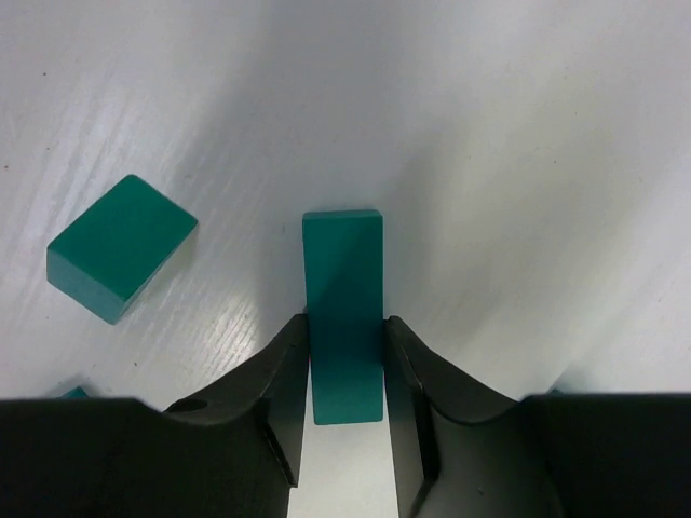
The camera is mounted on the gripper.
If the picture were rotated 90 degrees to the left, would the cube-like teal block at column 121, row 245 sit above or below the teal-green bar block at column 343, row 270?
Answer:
Below.
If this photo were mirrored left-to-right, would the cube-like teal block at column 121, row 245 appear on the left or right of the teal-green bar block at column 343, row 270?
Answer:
Right.
